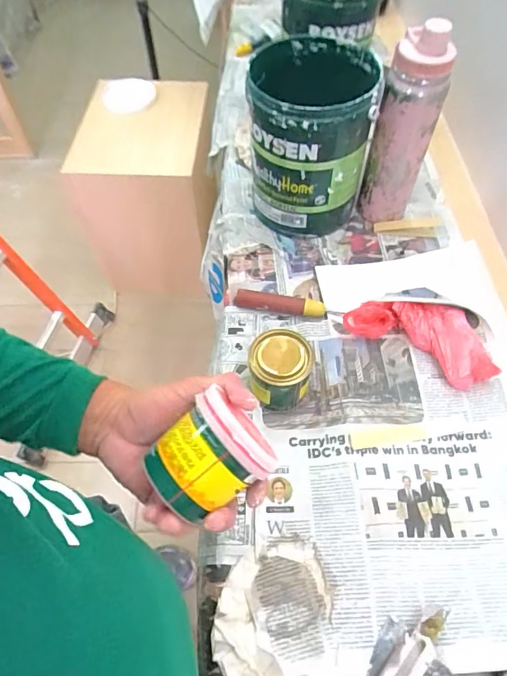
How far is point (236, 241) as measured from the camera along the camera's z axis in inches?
27.68

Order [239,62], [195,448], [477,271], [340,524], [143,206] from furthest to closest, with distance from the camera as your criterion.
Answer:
[143,206], [239,62], [477,271], [340,524], [195,448]

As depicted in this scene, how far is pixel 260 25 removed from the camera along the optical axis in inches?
41.72

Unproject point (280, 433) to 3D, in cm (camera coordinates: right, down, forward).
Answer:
(3.2, 11.3, 53.1)

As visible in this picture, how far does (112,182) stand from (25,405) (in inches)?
60.87

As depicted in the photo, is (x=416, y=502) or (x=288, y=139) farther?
(x=288, y=139)

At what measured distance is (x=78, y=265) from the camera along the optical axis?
198.3 centimetres

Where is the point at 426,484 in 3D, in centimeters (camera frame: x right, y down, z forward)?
(18.9, 16.1, 49.2)

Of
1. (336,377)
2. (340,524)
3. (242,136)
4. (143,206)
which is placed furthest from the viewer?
(143,206)

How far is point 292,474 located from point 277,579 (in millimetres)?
107

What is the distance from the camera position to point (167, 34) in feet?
7.270

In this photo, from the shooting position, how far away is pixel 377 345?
0.584 metres

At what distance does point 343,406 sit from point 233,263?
0.275 m

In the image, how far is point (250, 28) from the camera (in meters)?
1.067

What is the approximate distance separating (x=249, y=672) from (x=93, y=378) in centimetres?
29.5

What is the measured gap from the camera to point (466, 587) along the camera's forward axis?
43.7cm

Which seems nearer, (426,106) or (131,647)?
(131,647)

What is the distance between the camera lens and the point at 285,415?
1.786 feet

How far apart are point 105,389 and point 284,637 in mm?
278

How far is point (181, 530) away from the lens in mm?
315

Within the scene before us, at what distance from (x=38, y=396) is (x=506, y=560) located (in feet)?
1.541

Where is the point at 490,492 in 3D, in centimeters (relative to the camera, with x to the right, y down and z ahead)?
(25.9, 16.9, 49.0)

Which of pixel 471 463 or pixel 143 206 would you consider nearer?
pixel 471 463
